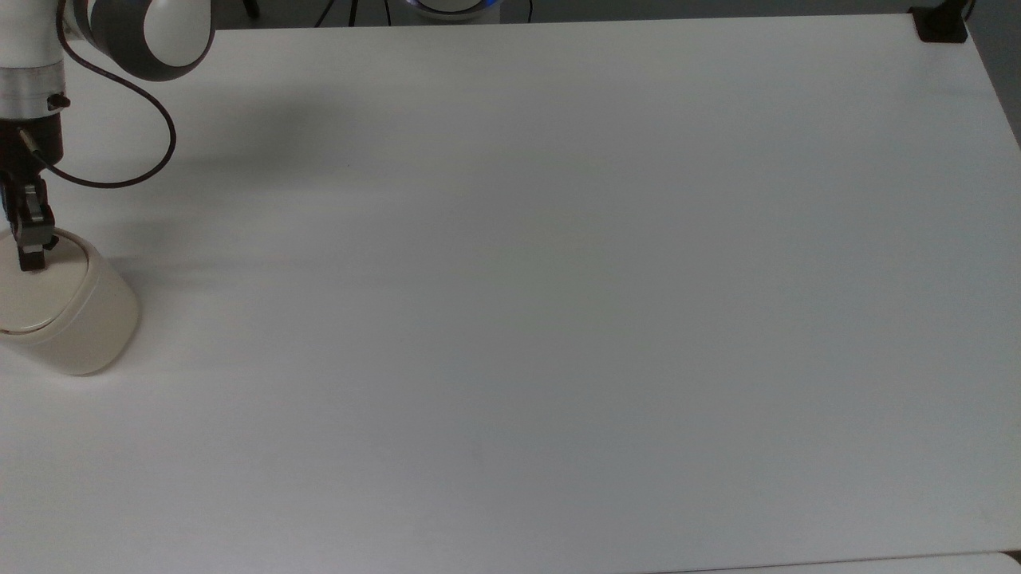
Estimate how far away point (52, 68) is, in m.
0.636
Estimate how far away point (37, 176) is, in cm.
67.5
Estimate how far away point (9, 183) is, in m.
0.685
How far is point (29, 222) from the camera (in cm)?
67.0
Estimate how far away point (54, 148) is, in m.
0.680
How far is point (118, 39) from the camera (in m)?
0.603
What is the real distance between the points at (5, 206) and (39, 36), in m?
0.180
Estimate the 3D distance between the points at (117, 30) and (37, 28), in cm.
7.6
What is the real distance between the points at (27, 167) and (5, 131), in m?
0.039
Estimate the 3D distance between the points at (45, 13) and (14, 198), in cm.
18.3
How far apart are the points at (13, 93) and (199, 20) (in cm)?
17.1
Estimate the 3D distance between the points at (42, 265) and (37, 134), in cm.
16.6
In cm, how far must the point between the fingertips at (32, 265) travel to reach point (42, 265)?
1.1
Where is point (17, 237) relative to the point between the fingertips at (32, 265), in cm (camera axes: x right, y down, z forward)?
1.8, -2.6, -5.0
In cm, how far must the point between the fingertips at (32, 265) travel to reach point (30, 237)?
6.1
